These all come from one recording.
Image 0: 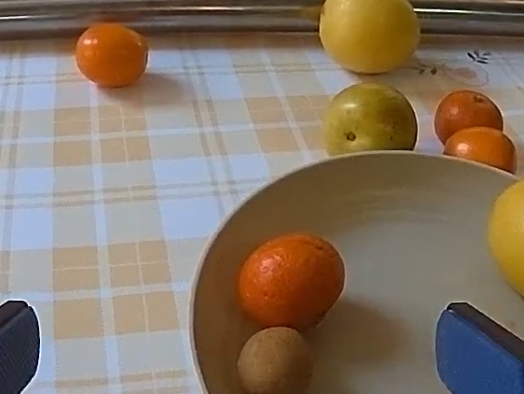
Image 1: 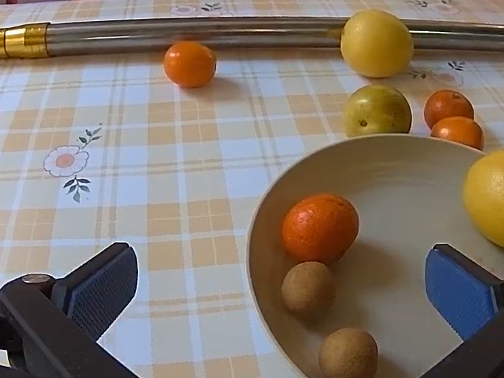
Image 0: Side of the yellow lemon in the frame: right.
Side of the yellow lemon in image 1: right.
